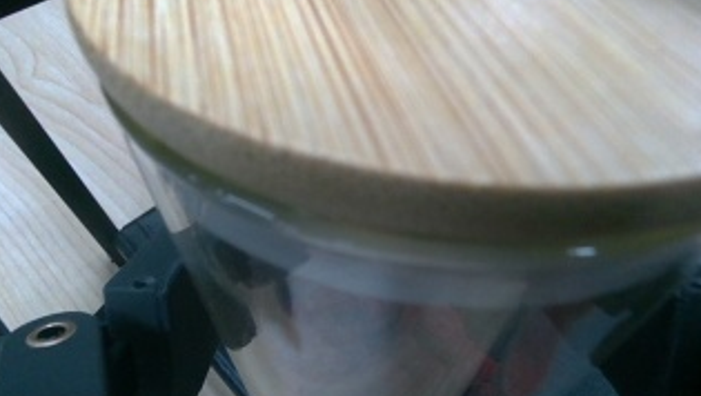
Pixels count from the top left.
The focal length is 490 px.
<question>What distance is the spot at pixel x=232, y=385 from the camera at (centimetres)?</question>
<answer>That's 17.8 centimetres.</answer>
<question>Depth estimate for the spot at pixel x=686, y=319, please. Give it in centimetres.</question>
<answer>That's 6.7 centimetres.</answer>
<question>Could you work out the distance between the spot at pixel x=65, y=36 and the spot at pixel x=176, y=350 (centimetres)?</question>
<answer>Best guess: 37.5 centimetres.</answer>
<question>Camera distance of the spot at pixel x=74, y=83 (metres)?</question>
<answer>About 0.325 metres.</answer>
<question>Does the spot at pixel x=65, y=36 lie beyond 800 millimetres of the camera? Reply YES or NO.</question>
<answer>NO</answer>
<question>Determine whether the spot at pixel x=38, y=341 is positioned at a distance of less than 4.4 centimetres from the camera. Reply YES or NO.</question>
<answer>NO</answer>
